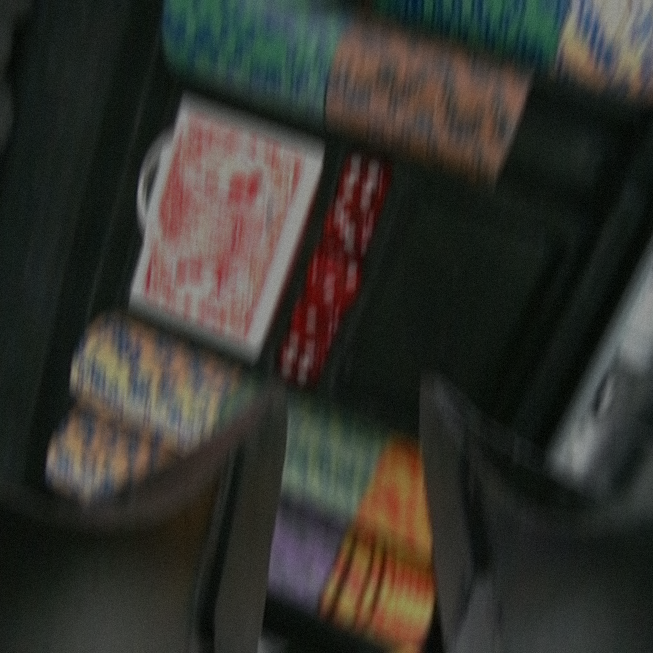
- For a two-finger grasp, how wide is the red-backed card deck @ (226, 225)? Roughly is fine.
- The physical width of the red-backed card deck @ (226, 225) comes out to 3 inches.
